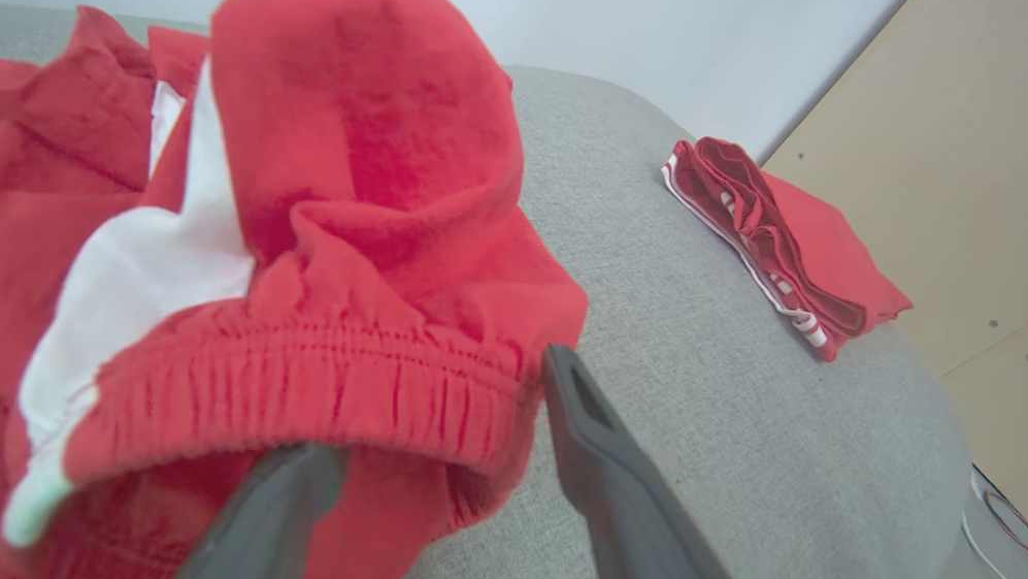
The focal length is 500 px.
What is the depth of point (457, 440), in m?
0.094
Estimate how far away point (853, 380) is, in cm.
31.3
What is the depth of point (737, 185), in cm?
32.9
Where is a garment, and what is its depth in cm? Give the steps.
Location: (804, 257)
Edges: (700, 140), (869, 329)
Apparent size = √((869 − 700)² + (329 − 140)²) = 254 px
Physical size ≈ 16.1 cm
Depth = focal length × physical size ÷ apparent size = 500 × 16.1 ÷ 254 = 31.7 cm
